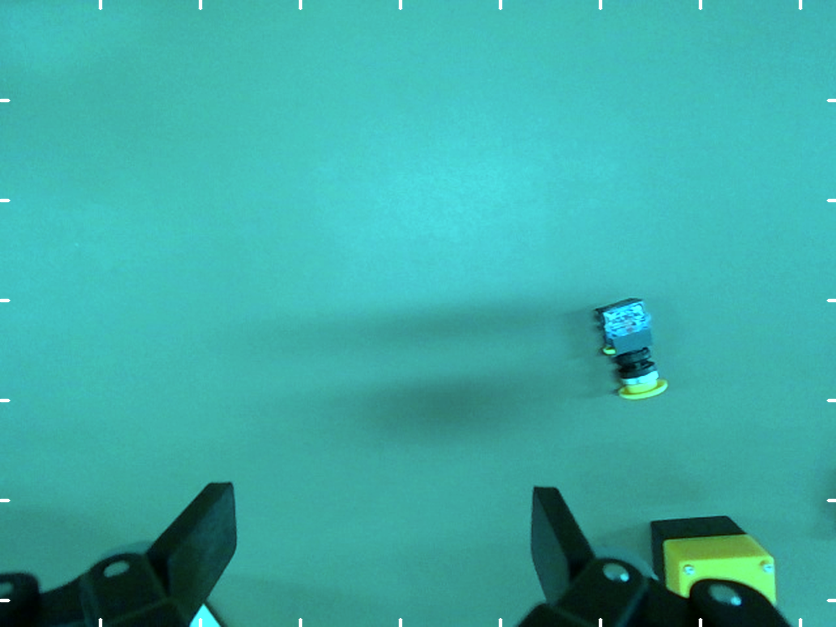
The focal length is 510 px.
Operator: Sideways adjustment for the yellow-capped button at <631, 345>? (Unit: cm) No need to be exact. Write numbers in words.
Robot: Nineteen centimetres right
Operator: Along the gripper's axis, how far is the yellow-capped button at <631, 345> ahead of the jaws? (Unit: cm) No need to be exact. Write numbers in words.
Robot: Twenty-five centimetres
